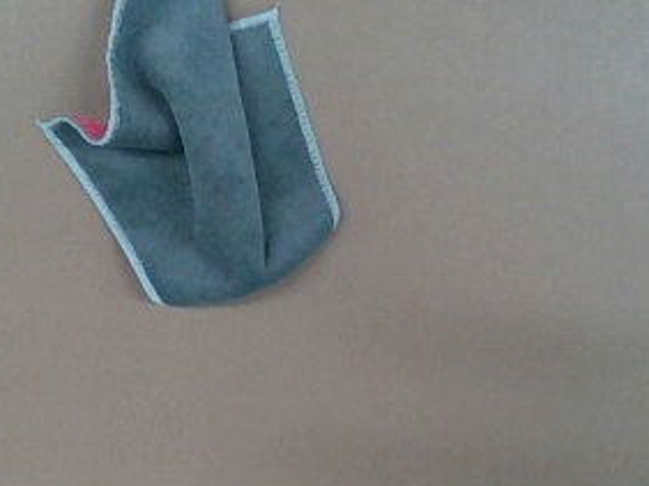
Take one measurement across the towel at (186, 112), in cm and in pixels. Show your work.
Physical size ≈ 20.3 cm
Edges: (115, 2), (290, 273)
Size in pixels = √((290 - 115)² + (273 - 2)²) = 323 px
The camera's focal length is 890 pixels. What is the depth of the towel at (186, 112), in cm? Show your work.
Distance = focal length × physical size / size in pixels = 890 × 20.3 / 323 = 55.9 cm
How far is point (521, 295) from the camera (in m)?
0.614
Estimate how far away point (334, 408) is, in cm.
63.7
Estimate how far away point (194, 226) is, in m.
0.587
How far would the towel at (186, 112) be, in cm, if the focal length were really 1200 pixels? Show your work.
Distance = focal length × physical size / size in pixels = 1200 × 20.3 / 323 = 75.4 cm
